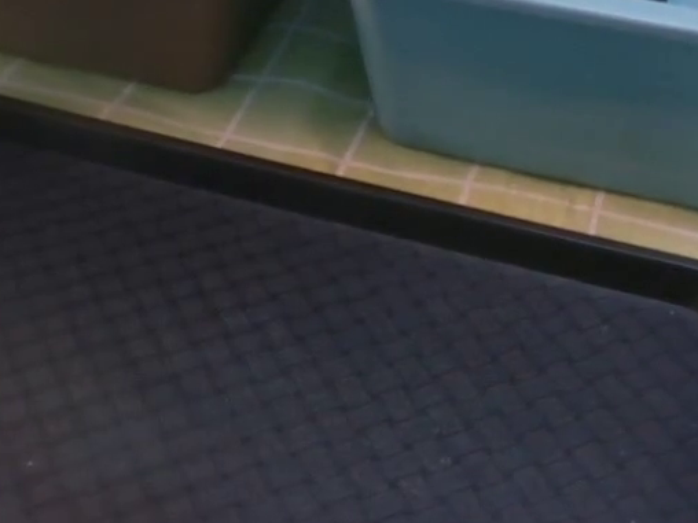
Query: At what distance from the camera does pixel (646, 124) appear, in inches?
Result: Roughly 16.2 in.
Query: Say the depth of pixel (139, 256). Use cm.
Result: Looks like 42.0 cm.
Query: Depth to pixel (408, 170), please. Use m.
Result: Roughly 0.458 m.
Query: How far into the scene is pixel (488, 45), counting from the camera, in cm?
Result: Around 40.3 cm.
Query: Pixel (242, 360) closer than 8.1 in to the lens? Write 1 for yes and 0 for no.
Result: 0
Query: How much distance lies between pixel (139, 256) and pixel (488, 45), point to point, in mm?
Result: It comes to 135 mm.
